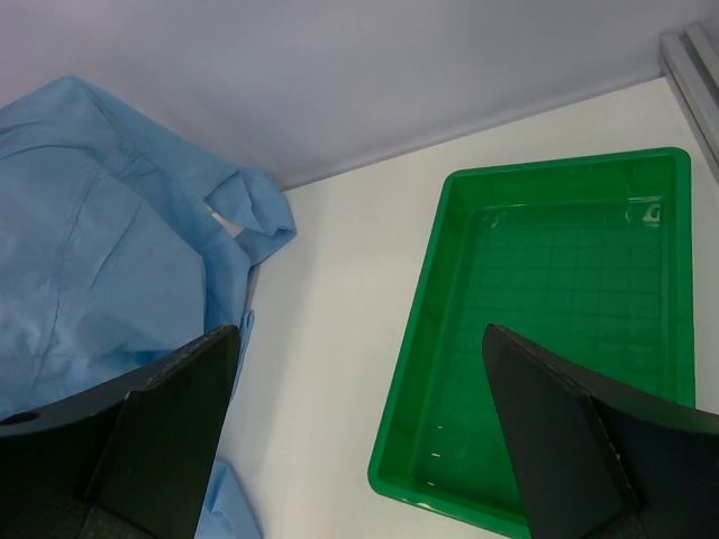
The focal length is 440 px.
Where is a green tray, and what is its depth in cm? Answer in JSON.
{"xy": [567, 252], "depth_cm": 48.1}
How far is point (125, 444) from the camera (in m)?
0.078
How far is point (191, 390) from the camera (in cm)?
10.7
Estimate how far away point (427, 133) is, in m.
0.689
